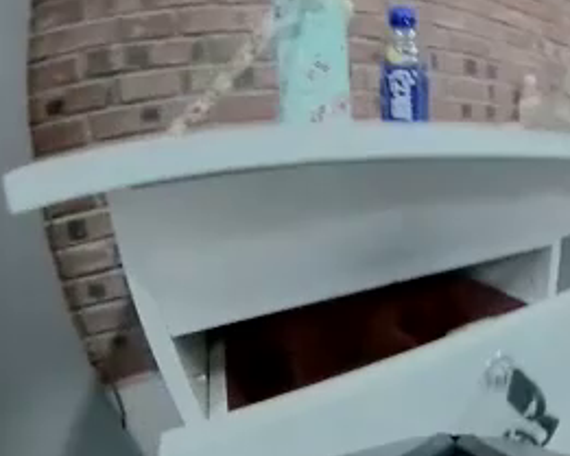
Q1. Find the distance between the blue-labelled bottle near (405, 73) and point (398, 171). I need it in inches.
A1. ~12.5 in.

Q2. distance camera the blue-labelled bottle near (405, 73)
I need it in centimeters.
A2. ~43.4 cm.

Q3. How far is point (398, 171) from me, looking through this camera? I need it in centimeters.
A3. ~19.2 cm.

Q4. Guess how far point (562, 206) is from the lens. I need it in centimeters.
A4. ~22.0 cm.

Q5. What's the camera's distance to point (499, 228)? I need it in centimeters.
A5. ~21.3 cm.

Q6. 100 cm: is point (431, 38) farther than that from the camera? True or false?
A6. False.

